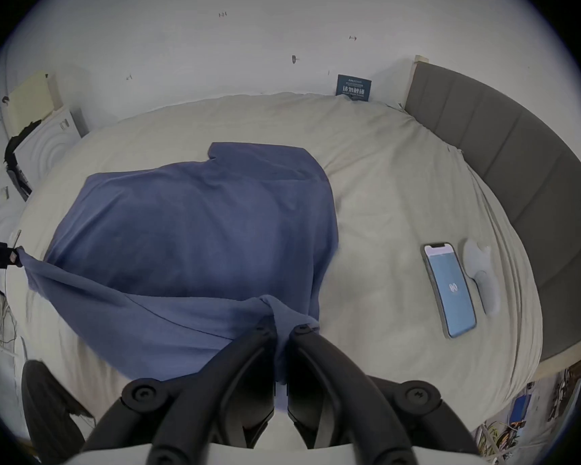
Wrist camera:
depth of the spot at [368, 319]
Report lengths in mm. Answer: I'd estimate 207 mm.
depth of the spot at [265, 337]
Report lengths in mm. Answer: I'd estimate 79 mm.
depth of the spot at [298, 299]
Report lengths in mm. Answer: I'd estimate 192 mm.
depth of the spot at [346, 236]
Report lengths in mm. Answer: I'd estimate 274 mm.
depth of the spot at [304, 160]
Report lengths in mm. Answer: I'd estimate 346 mm.
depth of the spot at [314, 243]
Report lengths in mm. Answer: I'd estimate 235 mm.
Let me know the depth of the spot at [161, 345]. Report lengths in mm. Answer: Roughly 145 mm.
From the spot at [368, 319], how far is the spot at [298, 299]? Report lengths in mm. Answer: Approximately 96 mm.
